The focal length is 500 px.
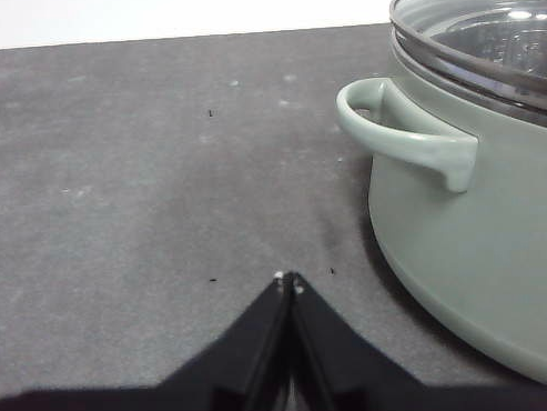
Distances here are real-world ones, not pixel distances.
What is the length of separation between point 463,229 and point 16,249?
28.3cm

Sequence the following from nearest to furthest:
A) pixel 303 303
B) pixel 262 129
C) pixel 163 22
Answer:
pixel 303 303 → pixel 262 129 → pixel 163 22

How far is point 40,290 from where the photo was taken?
30.9 centimetres

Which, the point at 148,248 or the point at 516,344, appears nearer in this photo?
the point at 516,344

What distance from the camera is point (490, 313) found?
216mm

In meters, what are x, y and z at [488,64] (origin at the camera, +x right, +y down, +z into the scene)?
(0.078, -0.051, 0.179)

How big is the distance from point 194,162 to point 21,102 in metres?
0.247

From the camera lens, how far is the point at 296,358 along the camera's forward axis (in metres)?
0.108

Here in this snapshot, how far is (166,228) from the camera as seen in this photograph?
0.354 metres

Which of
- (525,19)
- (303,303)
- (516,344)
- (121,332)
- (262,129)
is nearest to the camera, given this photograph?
(303,303)

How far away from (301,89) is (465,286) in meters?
0.365

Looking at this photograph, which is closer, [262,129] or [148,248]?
[148,248]

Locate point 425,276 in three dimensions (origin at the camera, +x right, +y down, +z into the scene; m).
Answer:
(0.073, 0.034, 0.242)

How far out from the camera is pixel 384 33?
0.682 metres

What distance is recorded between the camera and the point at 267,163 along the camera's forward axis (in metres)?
0.419

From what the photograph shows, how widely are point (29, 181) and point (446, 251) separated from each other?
1.098 ft

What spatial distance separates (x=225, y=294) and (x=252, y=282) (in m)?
0.018

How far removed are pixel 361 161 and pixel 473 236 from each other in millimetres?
212

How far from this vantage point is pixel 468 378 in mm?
245

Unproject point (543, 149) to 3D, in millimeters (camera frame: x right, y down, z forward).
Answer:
(93, -19, 172)

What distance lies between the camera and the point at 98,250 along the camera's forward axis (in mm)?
338

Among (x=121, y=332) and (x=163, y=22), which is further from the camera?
(x=163, y=22)

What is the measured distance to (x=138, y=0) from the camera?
699 mm
